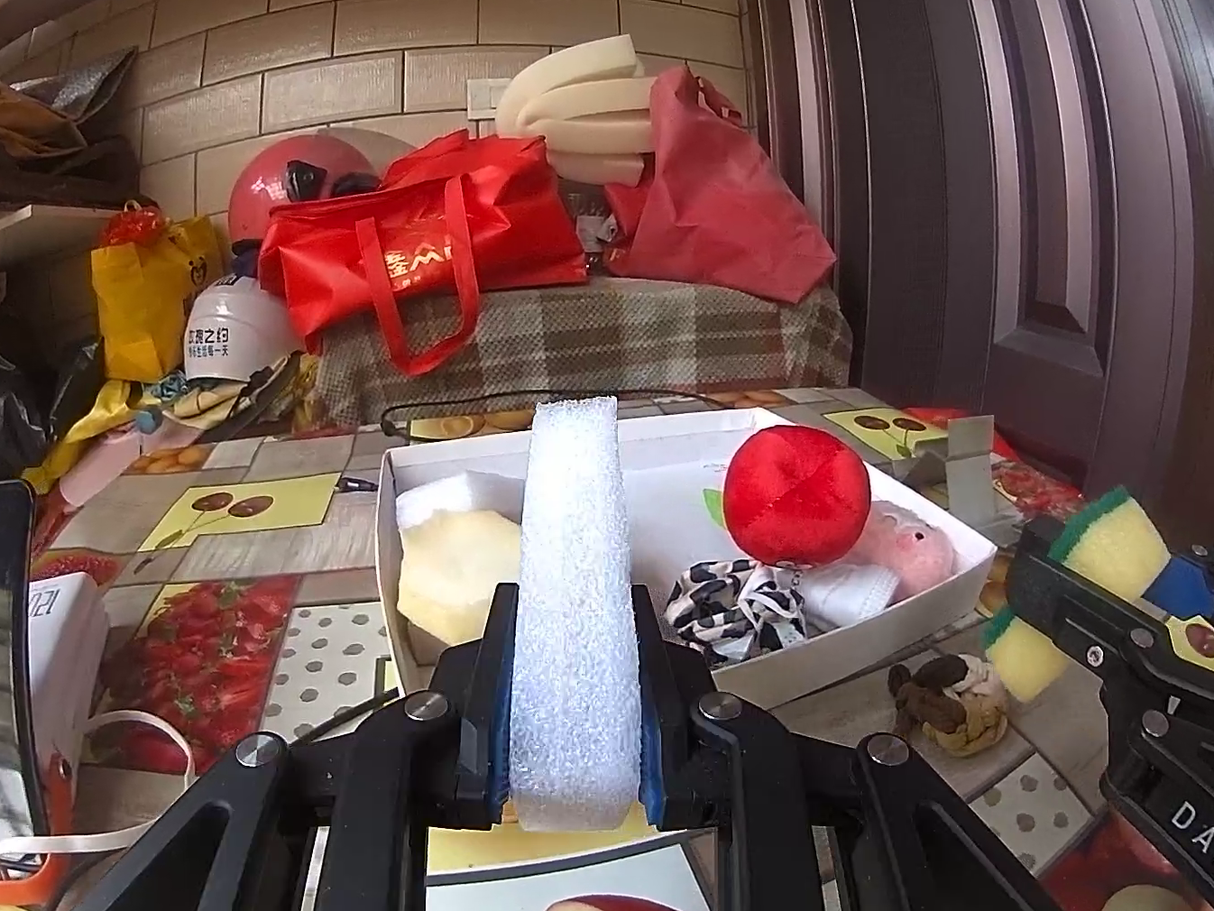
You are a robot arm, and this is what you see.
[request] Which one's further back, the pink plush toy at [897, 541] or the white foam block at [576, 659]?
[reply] the pink plush toy
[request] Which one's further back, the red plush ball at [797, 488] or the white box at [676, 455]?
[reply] the white box
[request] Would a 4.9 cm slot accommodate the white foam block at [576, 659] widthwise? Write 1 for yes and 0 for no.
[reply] 1
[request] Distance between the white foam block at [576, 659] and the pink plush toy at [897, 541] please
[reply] about 0.233 m
